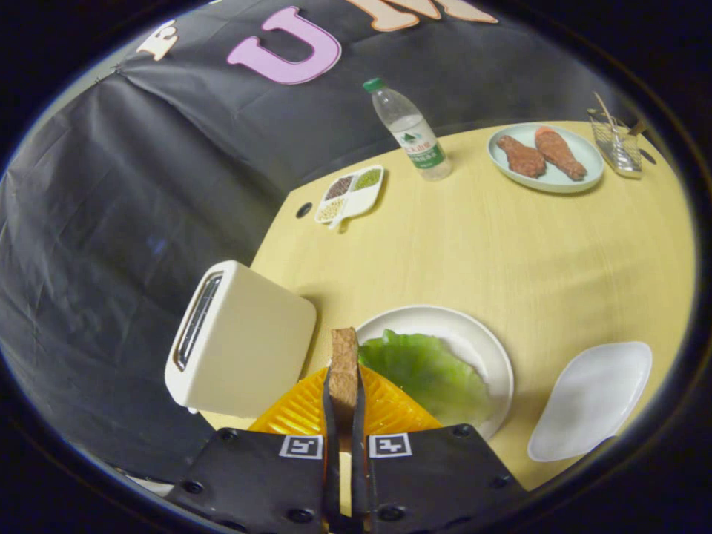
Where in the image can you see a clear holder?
(615,141)

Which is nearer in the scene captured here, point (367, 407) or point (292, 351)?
point (367, 407)

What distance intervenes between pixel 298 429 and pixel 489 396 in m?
0.185

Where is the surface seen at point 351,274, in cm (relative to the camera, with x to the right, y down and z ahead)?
(-0.6, 1.3, 38.2)

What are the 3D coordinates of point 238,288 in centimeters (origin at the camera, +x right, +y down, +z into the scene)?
(-13.3, 2.7, 25.2)

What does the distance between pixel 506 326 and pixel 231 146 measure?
90.5 cm

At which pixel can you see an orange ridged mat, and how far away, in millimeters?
[300, 411], 84 millimeters

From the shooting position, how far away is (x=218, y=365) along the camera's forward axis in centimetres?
21.3

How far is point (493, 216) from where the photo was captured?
294 mm

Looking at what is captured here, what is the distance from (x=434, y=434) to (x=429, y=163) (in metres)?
0.407

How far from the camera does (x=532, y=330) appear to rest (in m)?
0.194

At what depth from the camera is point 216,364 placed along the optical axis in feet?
0.697

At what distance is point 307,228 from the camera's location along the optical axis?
0.541m

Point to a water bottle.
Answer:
(411,132)

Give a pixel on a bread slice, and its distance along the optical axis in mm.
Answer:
(344, 367), 116 mm

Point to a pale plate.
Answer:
(567,178)

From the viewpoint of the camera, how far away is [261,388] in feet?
0.831

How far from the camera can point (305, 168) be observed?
74.6 cm

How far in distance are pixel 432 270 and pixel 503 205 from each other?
0.509ft

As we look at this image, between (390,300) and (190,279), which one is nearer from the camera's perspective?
(390,300)

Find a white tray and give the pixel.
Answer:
(592,400)

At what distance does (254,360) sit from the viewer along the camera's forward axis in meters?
0.251
